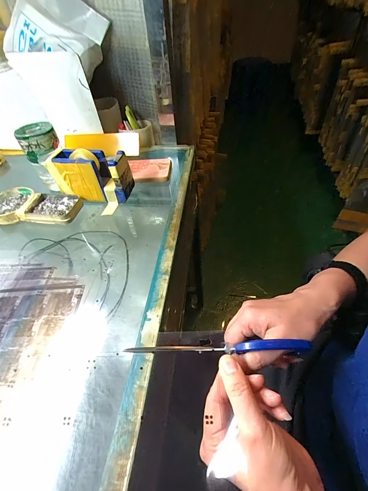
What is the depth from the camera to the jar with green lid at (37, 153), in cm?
45.7
